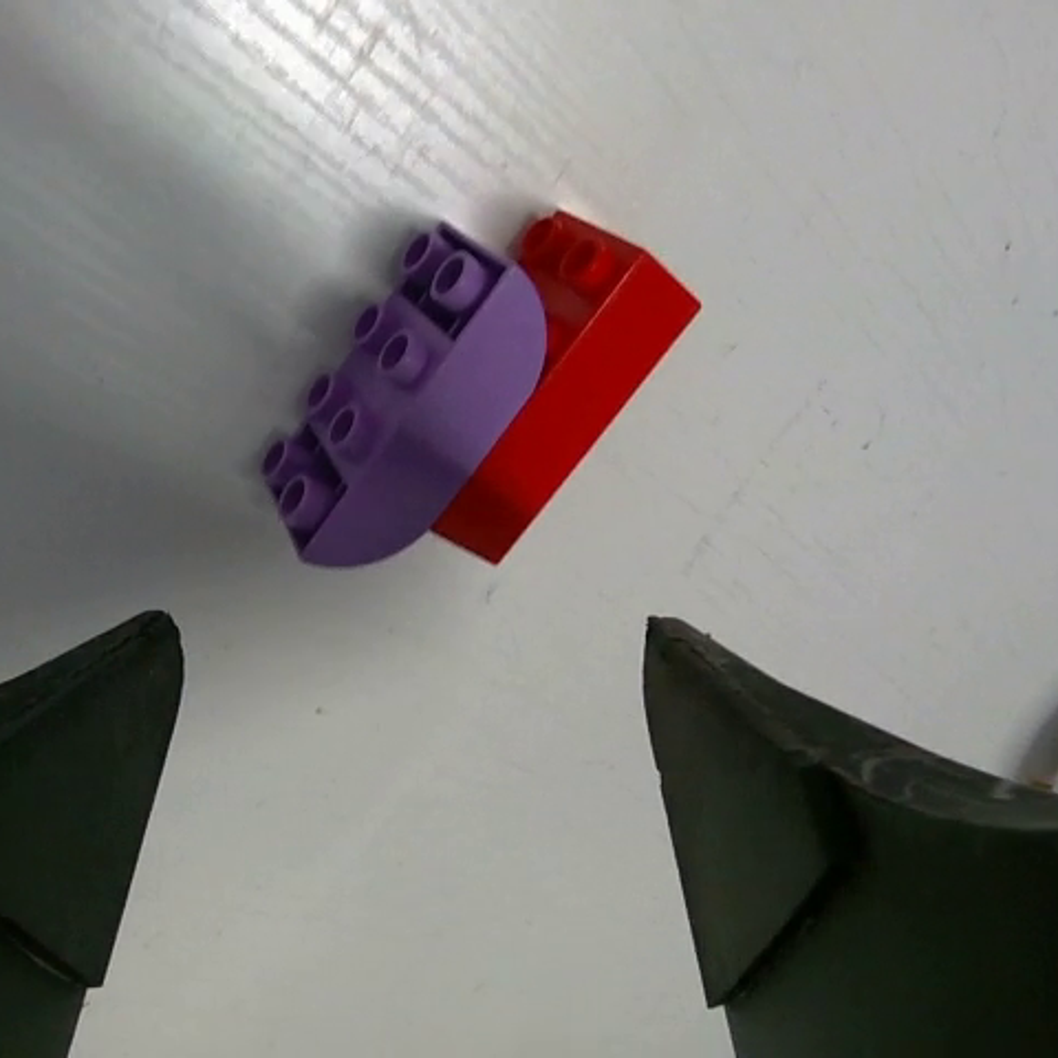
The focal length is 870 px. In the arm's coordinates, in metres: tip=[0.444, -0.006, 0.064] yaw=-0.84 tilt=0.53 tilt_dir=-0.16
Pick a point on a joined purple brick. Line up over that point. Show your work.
Joined purple brick: pixel (444, 362)
Going straight down, the gripper lands at: (370, 578)
Gap right in the picture: about 0.015 m
Gap up in the picture: about 0.042 m
Picture right, in the arm's axes = (cos(yaw), sin(yaw)) = (cos(-0.84), sin(-0.84)) = (0.667, -0.745)
Picture up, in the arm's axes = (-sin(yaw), cos(yaw)) = (0.745, 0.667)
Move = gap right * picture right + gap up * picture up = 0.015 * (0.667, -0.745) + 0.042 * (0.745, 0.667) = (0.041, 0.017) m
New position = tip + move = (0.444, -0.006) + (0.041, 0.017) = (0.485, 0.011) m
Distance to move = sqrt(0.041^2 + 0.017^2) = 0.044 m
Already lined up (within 0.02 m)? 0.044 >= 0.02, so no
